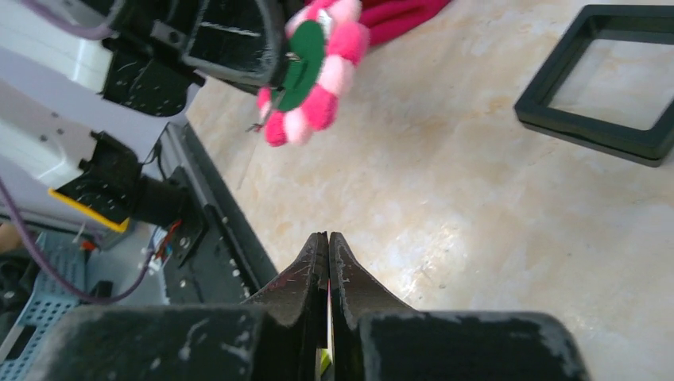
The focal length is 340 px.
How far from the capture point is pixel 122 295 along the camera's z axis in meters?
0.512

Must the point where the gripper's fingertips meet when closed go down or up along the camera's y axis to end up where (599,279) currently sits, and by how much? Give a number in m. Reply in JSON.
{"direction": "down", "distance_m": 0.020}

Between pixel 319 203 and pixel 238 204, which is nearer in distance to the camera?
pixel 319 203

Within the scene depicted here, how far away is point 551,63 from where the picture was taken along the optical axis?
0.189 meters

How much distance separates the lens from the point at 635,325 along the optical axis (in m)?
0.145

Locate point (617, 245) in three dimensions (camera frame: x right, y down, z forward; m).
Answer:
(0.130, 0.024, 0.157)

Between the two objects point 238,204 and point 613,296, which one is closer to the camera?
point 613,296

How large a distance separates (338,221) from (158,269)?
1.096 feet

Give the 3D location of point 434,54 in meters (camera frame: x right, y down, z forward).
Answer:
(0.079, -0.113, 0.280)

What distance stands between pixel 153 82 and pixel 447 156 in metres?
0.252

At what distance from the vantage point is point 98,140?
1.325 feet

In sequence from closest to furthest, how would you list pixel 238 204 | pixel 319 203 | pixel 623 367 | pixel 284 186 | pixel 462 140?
1. pixel 623 367
2. pixel 462 140
3. pixel 319 203
4. pixel 284 186
5. pixel 238 204

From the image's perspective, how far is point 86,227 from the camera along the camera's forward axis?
2.360 ft

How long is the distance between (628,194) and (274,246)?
0.879ft

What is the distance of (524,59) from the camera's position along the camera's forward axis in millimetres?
223

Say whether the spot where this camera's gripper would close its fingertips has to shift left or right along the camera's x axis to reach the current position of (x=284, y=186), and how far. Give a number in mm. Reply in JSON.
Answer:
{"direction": "left", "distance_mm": 51}

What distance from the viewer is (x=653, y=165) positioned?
0.516ft

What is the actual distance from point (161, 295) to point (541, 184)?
45.6 centimetres

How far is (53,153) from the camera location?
14.16 inches

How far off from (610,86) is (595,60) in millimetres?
20

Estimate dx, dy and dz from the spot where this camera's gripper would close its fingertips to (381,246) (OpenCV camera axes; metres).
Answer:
(0.036, 0.018, 0.099)

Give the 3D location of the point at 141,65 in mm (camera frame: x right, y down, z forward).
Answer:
(-162, -106, 283)

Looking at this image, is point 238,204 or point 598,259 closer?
point 598,259

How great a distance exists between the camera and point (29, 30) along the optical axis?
0.256m

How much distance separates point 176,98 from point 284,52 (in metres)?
0.202

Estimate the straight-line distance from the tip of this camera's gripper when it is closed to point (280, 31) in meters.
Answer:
0.101

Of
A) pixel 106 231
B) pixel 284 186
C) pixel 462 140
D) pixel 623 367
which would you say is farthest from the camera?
pixel 106 231
